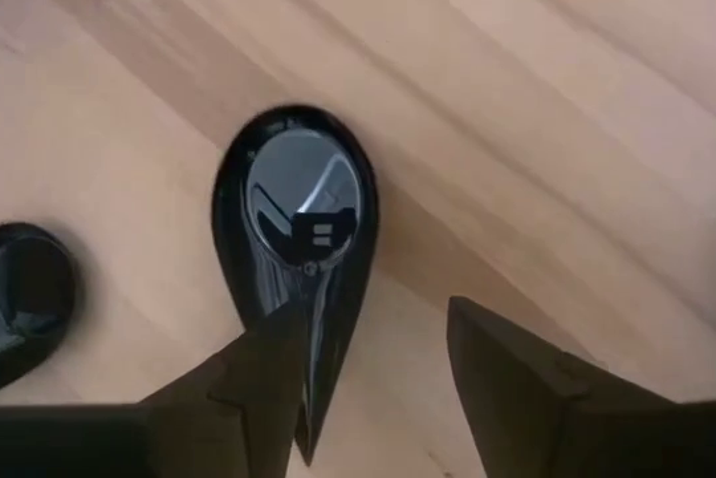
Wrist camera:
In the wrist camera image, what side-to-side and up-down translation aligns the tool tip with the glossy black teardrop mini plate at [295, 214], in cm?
2.4 cm to the left and 2.0 cm up in the end effector's frame.

